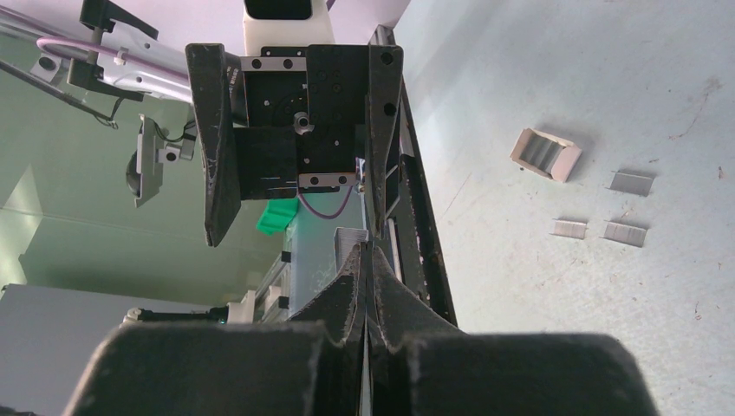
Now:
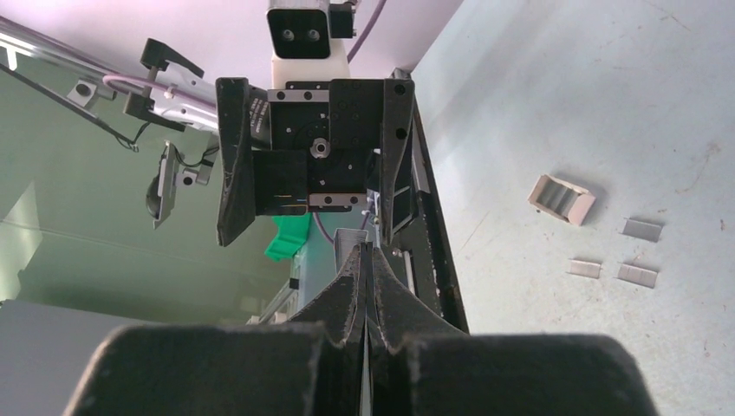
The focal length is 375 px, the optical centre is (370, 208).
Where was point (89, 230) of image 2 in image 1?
[83, 212]
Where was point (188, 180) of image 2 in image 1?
[171, 156]
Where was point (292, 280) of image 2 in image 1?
[284, 253]
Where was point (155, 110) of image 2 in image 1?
[105, 79]
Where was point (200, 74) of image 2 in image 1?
[154, 35]
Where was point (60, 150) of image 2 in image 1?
[43, 131]
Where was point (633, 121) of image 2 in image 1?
[624, 61]
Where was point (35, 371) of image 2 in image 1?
[46, 351]
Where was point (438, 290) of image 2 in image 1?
[421, 258]
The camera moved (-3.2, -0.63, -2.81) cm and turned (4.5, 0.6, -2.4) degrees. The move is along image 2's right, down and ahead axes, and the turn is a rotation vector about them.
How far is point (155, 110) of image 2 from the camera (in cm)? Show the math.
In image 1: (105, 79)
Lens distortion: small
With the camera's turn undone = (105, 79) rotated by (-4.5, -0.6, 2.4) degrees = (111, 100)
Shift in x = 111 − 155 = -44 px
Pixels from centre = 111 − 370 = -259 px
Depth = (focal length × move right − pixels from centre × move ahead) ÷ shift = (375 × (-3.2) − (-259) × (-2.81)) ÷ (-44) = (-1200 − 727.79) ÷ (-44) = -1927.79 ÷ (-44) = 43.8 cm
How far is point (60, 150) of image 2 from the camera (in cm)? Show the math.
In image 1: (43, 131)
Lens distortion: small
With the camera's turn undone = (43, 131) rotated by (-4.5, -0.6, 2.4) degrees = (44, 147)
Shift in x = 44 − 60 = -16 px
Pixels from centre = 44 − 370 = -326 px
Depth = (focal length × move right − pixels from centre × move ahead) ÷ shift = (375 × (-3.2) − (-326) × (-2.81)) ÷ (-16) = (-1200 − 916.06) ÷ (-16) = -2116.06 ÷ (-16) = 132.3 cm
